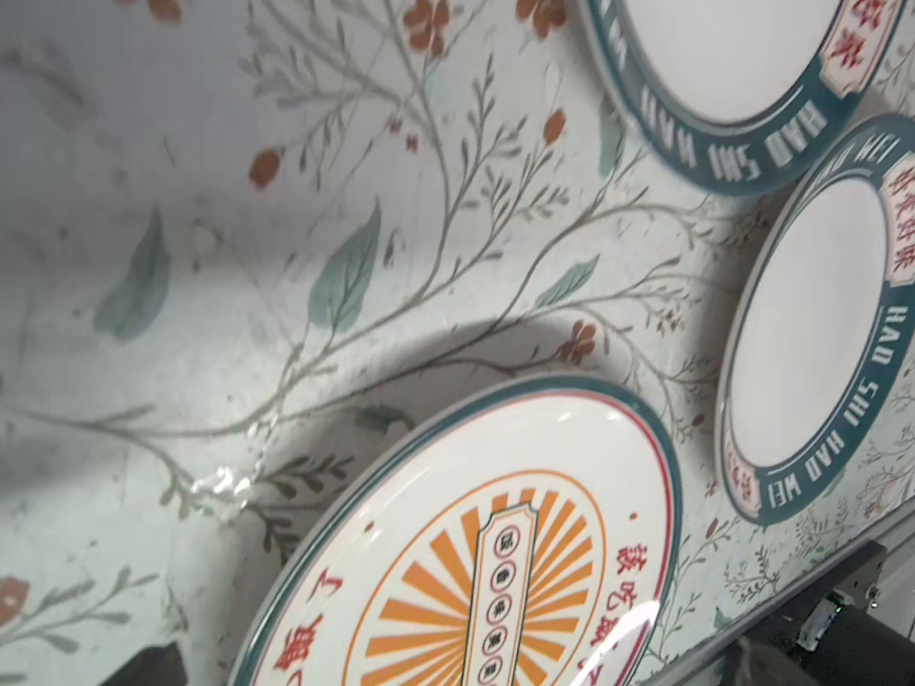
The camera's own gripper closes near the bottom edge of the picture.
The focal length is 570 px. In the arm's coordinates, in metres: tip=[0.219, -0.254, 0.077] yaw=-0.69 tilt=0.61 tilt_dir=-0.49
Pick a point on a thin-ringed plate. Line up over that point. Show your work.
Thin-ringed plate: pixel (446, 642)
Where the gripper would land: (334, 501)
Gap right in the image ≈ 0.035 m
Gap up in the image ≈ -0.067 m
Image right, in the arm's axes = (cos(yaw), sin(yaw)) = (cos(-0.69), sin(-0.69)) = (0.771, -0.637)
Image up, in the arm's axes = (-sin(yaw), cos(yaw)) = (0.637, 0.771)
Move = gap right × image right + gap up × image up = 0.035 × (0.771, -0.637) + (-0.067) × (0.637, 0.771) = (-0.016, -0.074) m
Goal = tip + move = (0.219, -0.254) + (-0.016, -0.074) = (0.203, -0.328) m
Length of the move = √((-0.016)² + (-0.074)²) = 0.076 m
Lined up before the move (within 0.02 m)? 0.076 ≥ 0.02, so no
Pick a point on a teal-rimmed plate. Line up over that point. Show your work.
Teal-rimmed plate: pixel (828, 315)
Where the gripper would land: (334, 501)
Gap right in the image ≈ 0.266 m
Gap up in the image ≈ -0.005 m (as if seen from straight overhead; perspective puts the point's pixel above the landing spot)
Image right, in the arm's axes = (cos(yaw), sin(yaw)) = (cos(-0.69), sin(-0.69)) = (0.771, -0.637)
Image up, in the arm's axes = (-sin(yaw), cos(yaw)) = (0.637, 0.771)
Move = gap right × image right + gap up × image up = 0.266 × (0.771, -0.637) + (-0.005) × (0.637, 0.771) = (0.202, -0.173) m
Goal = tip + move = (0.219, -0.254) + (0.202, -0.173) = (0.421, -0.427) m
Length of the move = √(0.202² + (-0.173)²) = 0.266 m
Lined up before the move (within 0.02 m)? 0.266 ≥ 0.02, so no
